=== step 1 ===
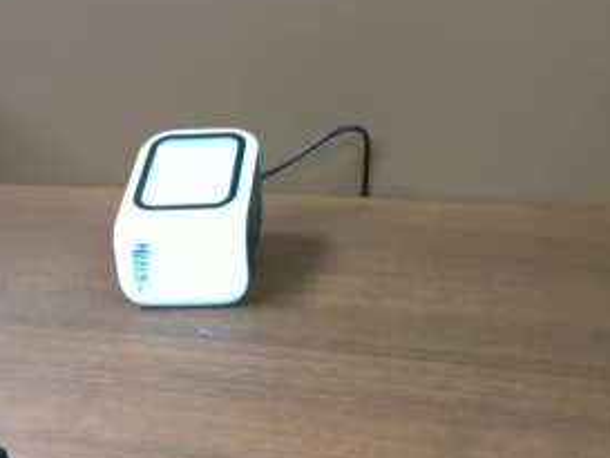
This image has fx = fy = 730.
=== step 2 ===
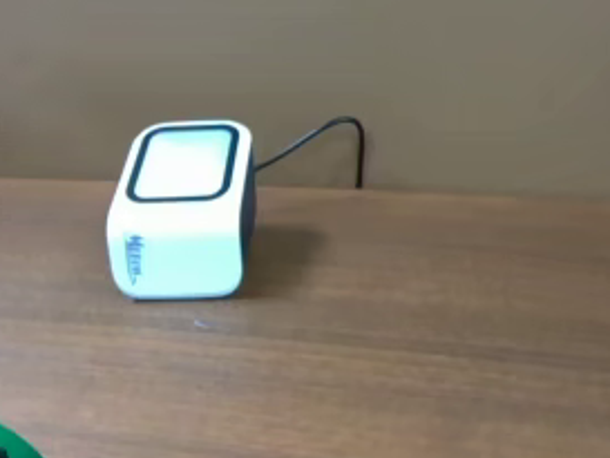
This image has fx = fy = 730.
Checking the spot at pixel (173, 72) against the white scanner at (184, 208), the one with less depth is the white scanner at (184, 208).
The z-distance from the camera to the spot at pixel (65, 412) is 40.6 centimeters.
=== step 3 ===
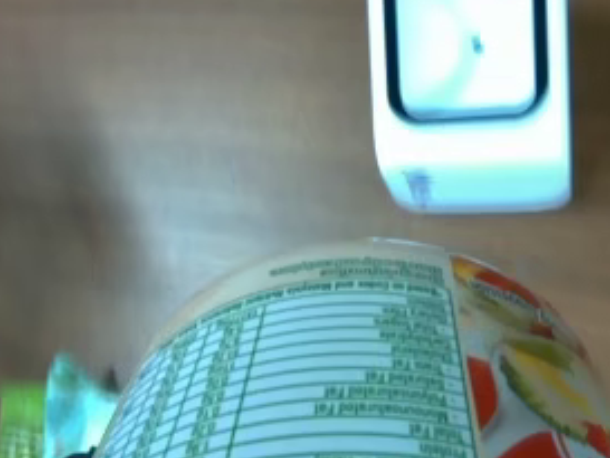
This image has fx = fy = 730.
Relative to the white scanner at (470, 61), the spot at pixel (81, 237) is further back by 14.3 centimeters.
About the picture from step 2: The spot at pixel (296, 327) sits 46.0 centimeters from the camera.
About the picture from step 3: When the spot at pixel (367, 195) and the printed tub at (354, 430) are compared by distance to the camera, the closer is the printed tub at (354, 430).
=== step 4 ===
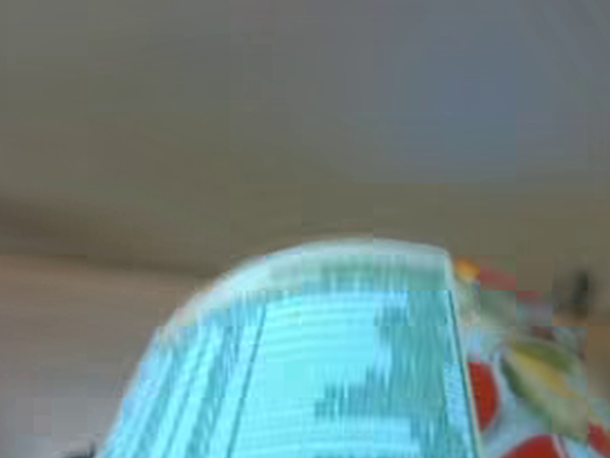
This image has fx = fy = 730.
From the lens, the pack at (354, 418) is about 6.9 centimeters away.
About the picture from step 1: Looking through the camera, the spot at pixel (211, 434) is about 38.5 centimeters away.
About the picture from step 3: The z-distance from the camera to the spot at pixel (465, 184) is 34.8 centimeters.
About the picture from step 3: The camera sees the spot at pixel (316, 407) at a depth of 7.2 centimeters.
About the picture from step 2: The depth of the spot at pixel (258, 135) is 65.6 centimeters.
